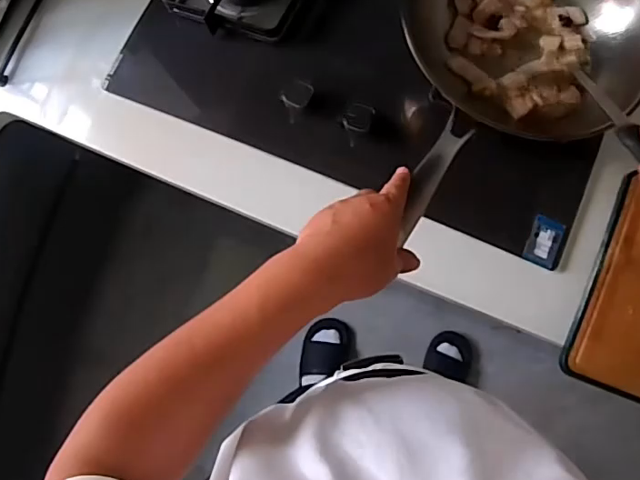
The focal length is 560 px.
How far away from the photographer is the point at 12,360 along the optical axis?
1.175m

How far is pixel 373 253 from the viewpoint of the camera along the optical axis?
17.68 inches

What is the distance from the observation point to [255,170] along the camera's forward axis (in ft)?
5.073

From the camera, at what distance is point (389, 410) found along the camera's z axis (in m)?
0.395

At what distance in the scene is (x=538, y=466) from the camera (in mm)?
307

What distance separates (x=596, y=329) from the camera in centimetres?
68.3

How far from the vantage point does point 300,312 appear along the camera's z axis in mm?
418

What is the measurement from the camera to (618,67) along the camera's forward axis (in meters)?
0.622
